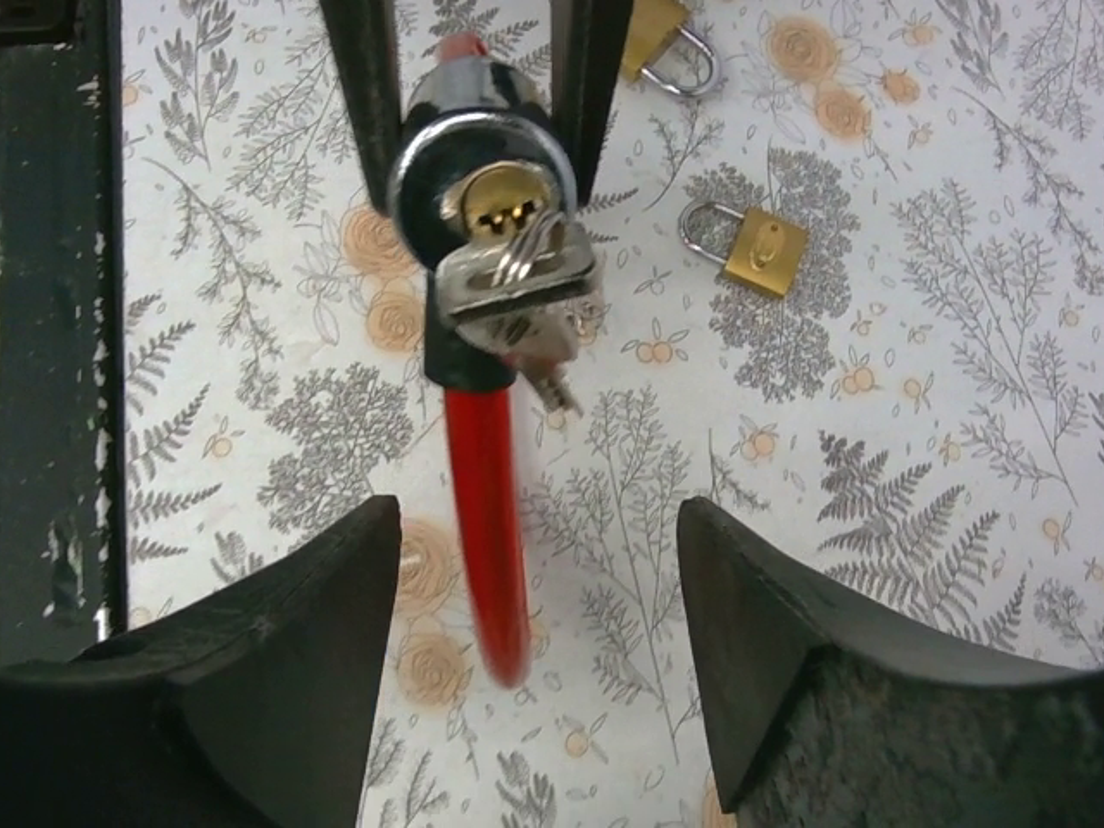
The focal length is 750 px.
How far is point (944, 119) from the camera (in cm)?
38.4
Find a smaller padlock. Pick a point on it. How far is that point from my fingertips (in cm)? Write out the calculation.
Where the fingertips would meet: at (539, 514), depth: about 14.9 cm
Smaller padlock: at (766, 249), depth: about 34.2 cm
Forward = object depth - fingertip depth = 34.2 - 14.9 = 19.3 cm
Right of the fingertips: about 10.3 cm
Down from the fingertips: about -9.8 cm
Distance = sqrt(forward^2 + right^2 + down^2) = sqrt(19.3^2 + 10.3^2 + (-9.8)^2) = 24.0 cm
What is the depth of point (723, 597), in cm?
11.1
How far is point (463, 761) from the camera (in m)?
0.29
